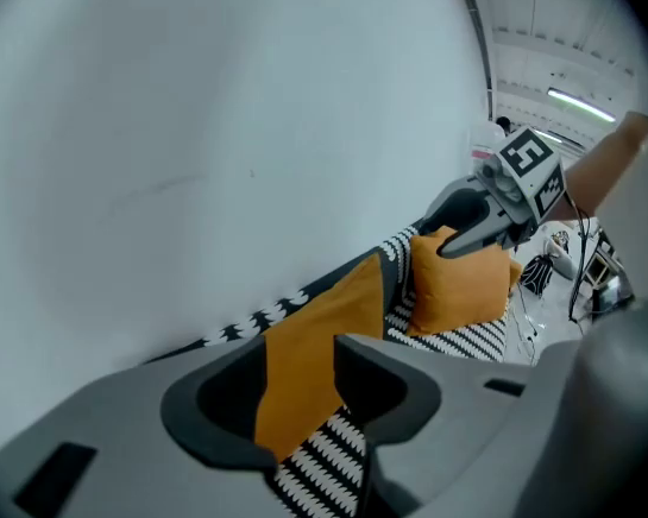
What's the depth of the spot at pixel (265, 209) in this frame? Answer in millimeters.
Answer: Approximately 291 millimeters.
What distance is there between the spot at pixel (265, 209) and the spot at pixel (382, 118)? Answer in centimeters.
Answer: It's about 37.1 centimeters.
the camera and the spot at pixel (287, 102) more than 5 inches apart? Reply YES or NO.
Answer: YES.
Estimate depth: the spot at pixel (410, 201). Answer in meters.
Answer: The spot at pixel (410, 201) sits about 0.718 meters away.
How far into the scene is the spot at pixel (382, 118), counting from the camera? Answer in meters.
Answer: Around 0.368 meters.
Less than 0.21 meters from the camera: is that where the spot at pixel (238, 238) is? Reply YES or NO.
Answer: NO.
